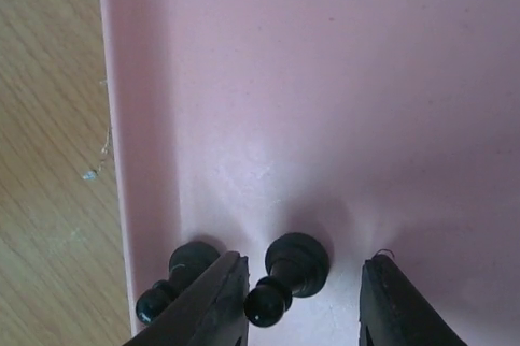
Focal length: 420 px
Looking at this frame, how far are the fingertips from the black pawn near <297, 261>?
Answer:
0.4 centimetres
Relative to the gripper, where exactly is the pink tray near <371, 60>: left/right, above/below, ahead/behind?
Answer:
right: 1.3 centimetres, up: 4.6 centimetres, forward: 1.4 centimetres
